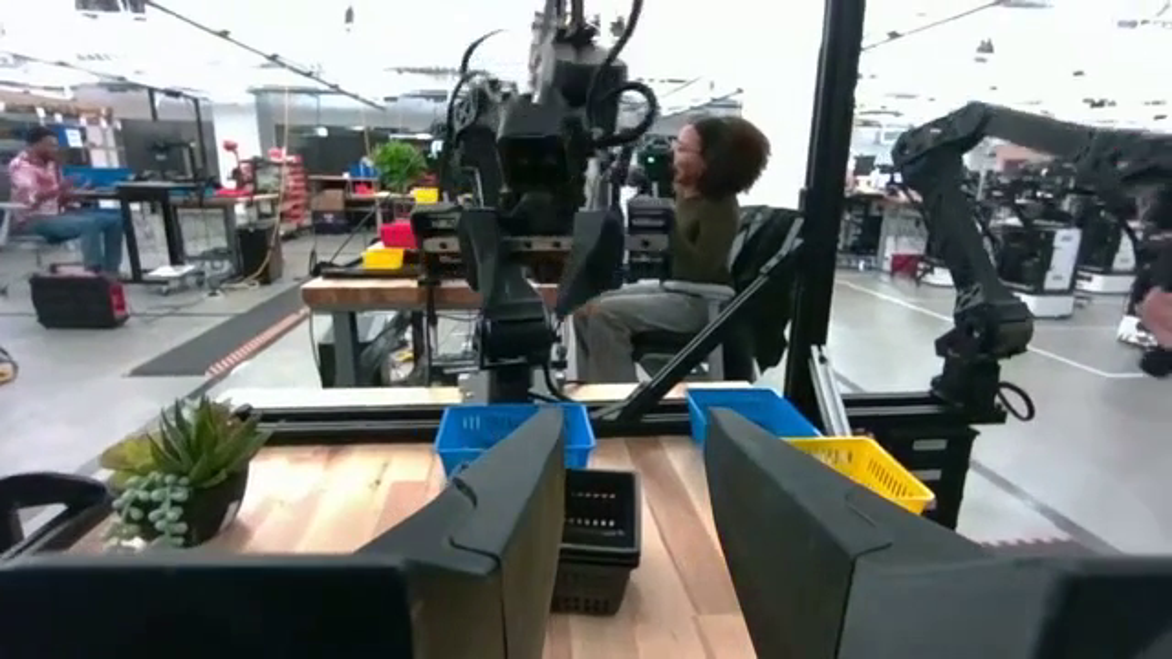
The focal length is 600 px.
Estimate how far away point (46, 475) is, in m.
0.507
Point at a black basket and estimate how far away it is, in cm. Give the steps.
Position in the image: (605, 533)
Edge pixels: (592, 614), (608, 470)
Apparent size = √((608 − 592)² + (614 − 470)²) = 145 px
Physical size ≈ 11.5 cm
Depth = focal length × physical size ÷ apparent size = 600 × 11.5 ÷ 145 = 47.6 cm
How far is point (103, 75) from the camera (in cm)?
449.0
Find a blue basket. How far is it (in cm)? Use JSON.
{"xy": [473, 423], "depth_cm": 65.3}
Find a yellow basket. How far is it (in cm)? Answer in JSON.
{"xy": [856, 456], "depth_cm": 58.2}
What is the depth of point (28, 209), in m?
3.846
